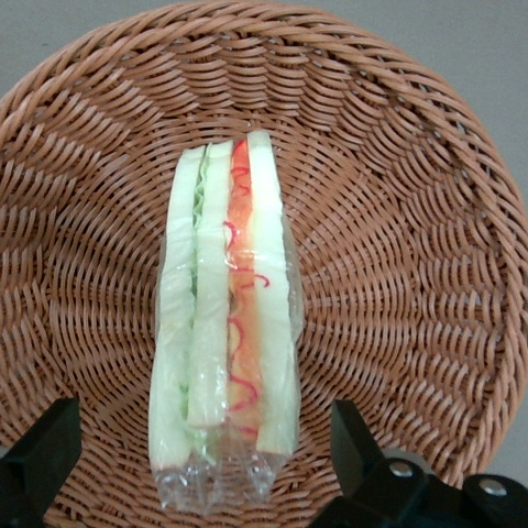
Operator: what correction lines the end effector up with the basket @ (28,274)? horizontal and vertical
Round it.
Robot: Left by 11 cm, then up by 4 cm.
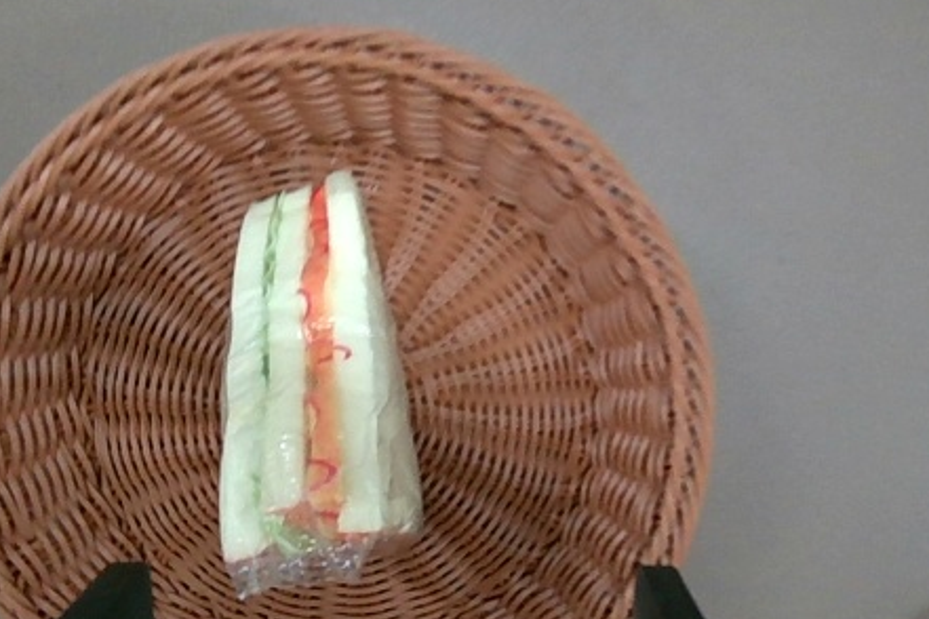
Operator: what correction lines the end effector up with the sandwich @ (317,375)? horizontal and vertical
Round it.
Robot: Left by 3 cm, then up by 2 cm.
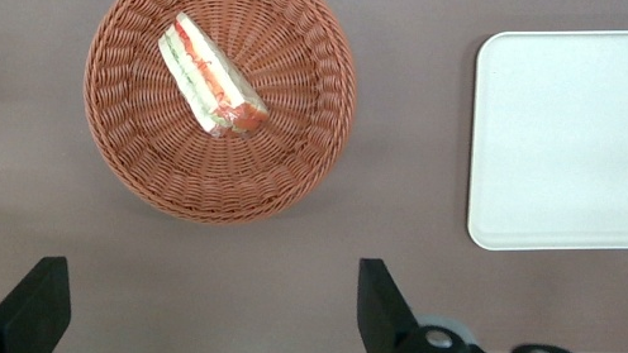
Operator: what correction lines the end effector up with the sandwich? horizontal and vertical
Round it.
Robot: Left by 3 cm, then up by 3 cm.
